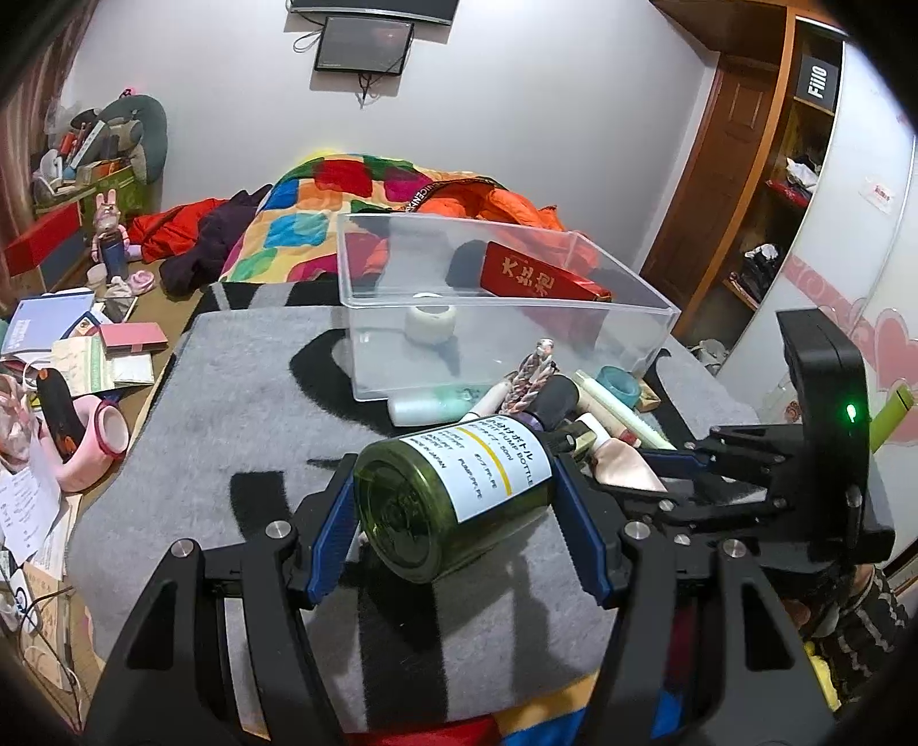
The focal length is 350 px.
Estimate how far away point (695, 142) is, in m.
1.603
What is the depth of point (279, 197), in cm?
66.5
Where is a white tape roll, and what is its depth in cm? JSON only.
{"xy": [428, 325], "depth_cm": 19.0}
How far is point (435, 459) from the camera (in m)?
0.088
